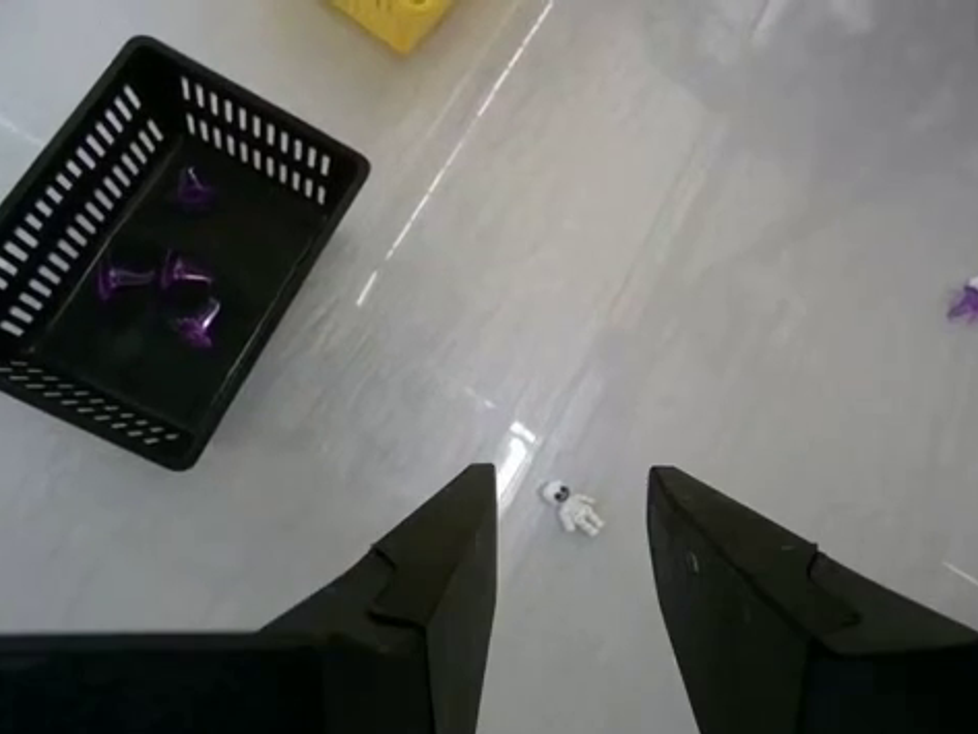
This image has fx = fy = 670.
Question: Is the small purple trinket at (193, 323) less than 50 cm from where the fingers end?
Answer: yes

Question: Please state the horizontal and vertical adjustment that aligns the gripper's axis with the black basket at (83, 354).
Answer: left 20.5 cm, then down 3.6 cm

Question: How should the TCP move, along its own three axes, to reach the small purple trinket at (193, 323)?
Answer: left 16.2 cm, then down 2.7 cm, then forward 20.6 cm

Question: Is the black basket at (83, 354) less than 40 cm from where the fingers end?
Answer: yes

